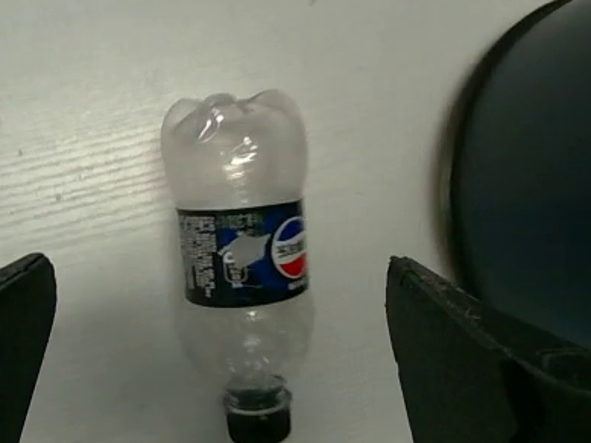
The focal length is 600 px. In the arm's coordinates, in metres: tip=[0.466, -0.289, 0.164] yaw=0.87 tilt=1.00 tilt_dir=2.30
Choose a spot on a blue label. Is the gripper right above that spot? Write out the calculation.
Blue label: at (245, 257)
Where the gripper would land: (169, 266)
Gap right in the image: about 0.026 m
Gap up in the image: about 0.003 m
Image right, in the arm's axes = (cos(yaw), sin(yaw)) = (cos(0.87), sin(0.87)) = (0.645, 0.764)
Image up, in the arm's axes = (-sin(yaw), cos(yaw)) = (-0.764, 0.645)
Move = gap right * image right + gap up * image up = 0.026 * (0.645, 0.764) + 0.003 * (-0.764, 0.645) = (0.014, 0.022) m
New position = tip + move = (0.466, -0.289) + (0.014, 0.022) = (0.480, -0.267) m
Length of the move = sqrt(0.014^2 + 0.022^2) = 0.026 m
Lined up (within 0.02 m)? 0.026 >= 0.02, so no
